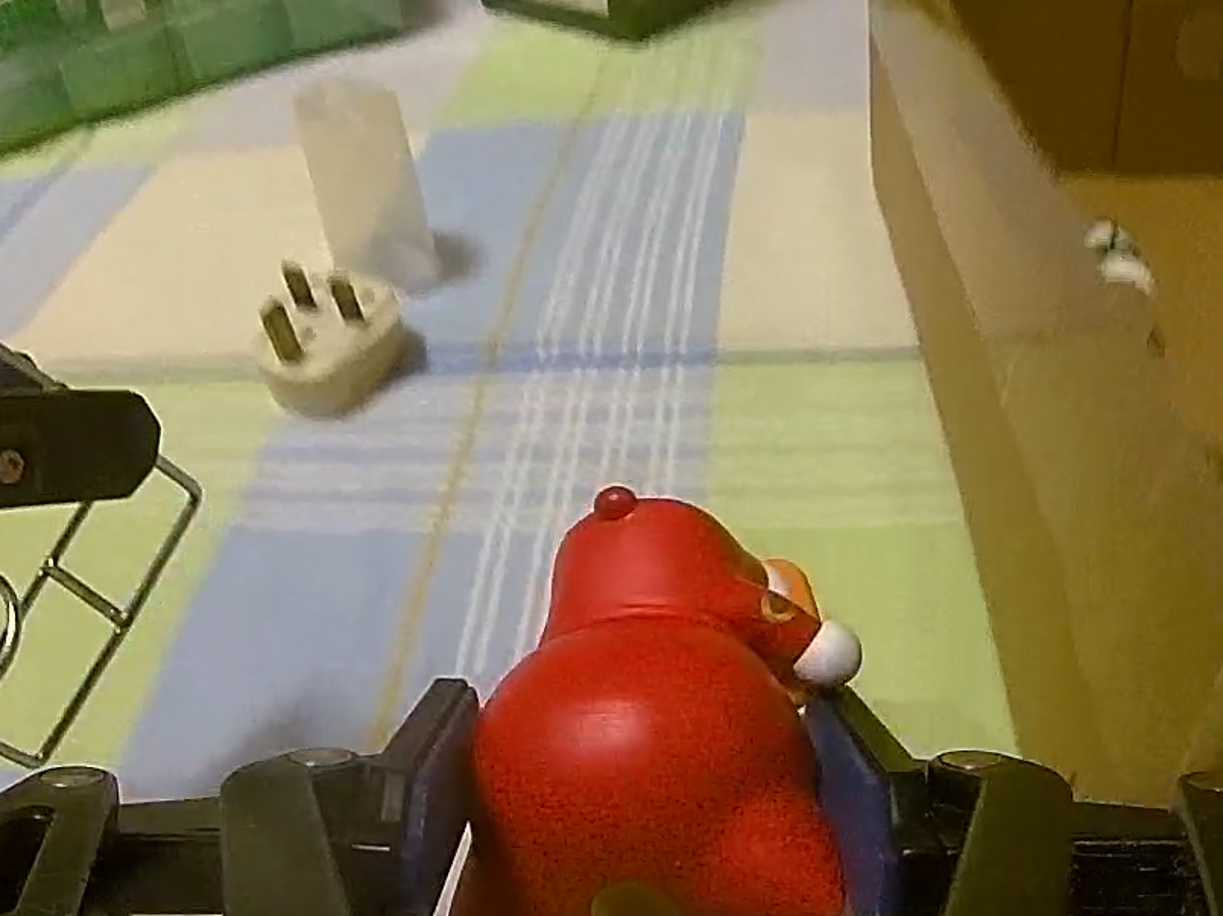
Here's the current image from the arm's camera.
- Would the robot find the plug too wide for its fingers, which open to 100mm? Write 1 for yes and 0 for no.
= 0
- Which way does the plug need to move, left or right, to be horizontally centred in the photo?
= right
